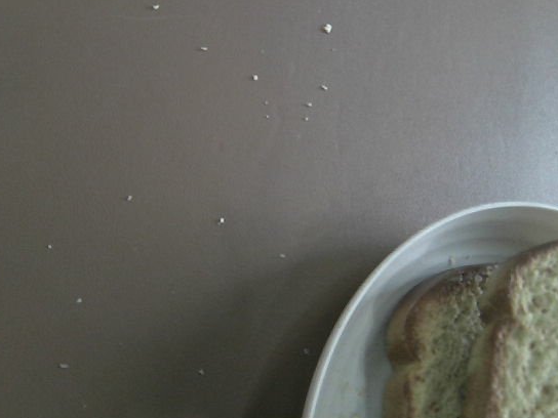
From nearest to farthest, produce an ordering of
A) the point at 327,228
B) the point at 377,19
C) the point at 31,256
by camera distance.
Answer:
the point at 31,256 → the point at 327,228 → the point at 377,19

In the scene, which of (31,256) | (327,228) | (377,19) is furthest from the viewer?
(377,19)

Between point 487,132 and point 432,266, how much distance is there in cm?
7.9

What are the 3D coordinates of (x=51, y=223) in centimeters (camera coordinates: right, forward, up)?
(-7.7, 16.1, -0.5)

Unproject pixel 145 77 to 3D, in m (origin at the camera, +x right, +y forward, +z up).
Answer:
(-0.051, 0.180, 0.050)

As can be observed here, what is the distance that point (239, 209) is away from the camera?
0.18m

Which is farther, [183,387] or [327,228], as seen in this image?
[327,228]

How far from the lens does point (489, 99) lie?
23.2 cm

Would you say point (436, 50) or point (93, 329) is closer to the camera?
point (93, 329)

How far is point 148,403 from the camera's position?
16.0 cm

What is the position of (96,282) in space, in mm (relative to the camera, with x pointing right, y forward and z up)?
(-62, 162, -25)

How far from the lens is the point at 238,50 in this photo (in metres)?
0.19

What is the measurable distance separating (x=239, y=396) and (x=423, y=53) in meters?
0.17

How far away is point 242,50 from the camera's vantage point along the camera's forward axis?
0.640 feet

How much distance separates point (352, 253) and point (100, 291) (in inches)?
3.79

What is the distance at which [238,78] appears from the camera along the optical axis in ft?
0.63

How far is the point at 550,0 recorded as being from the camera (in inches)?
10.20

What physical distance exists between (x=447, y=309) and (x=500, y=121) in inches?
4.25

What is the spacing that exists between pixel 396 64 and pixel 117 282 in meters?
0.15

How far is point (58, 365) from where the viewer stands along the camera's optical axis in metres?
0.15

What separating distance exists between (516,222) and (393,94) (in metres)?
0.07

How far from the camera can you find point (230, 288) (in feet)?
0.57

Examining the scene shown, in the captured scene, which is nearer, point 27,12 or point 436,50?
point 27,12
